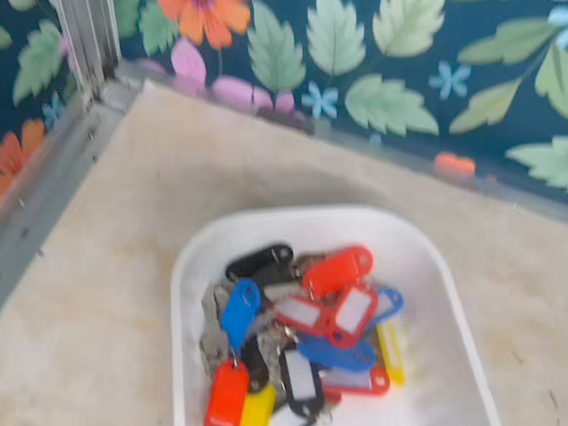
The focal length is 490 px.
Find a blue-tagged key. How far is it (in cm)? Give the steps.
Pixel: (244, 305)
Edge pixels: (227, 339), (253, 282)
Size in pixels = √((253 − 227)² + (339 − 282)²) = 63 px
Actual size ≈ 3.8 cm
Depth = focal length × actual size / size in pixels = 490 × 3.8 / 63 = 29.6 cm
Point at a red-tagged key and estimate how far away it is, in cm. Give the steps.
Pixel: (346, 266)
Edge pixels: (304, 287), (371, 256)
Size in pixels = √((371 − 304)² + (287 − 256)²) = 74 px
Actual size ≈ 4.9 cm
Depth = focal length × actual size / size in pixels = 490 × 4.9 / 74 = 32.4 cm
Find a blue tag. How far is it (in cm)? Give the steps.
Pixel: (351, 360)
Edge pixels: (297, 350), (375, 358)
Size in pixels = √((375 − 297)² + (358 − 350)²) = 78 px
Actual size ≈ 5.1 cm
Depth = focal length × actual size / size in pixels = 490 × 5.1 / 78 = 32.0 cm
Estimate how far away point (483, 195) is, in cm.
40.3
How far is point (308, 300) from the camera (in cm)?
31.5
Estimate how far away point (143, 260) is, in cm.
37.4
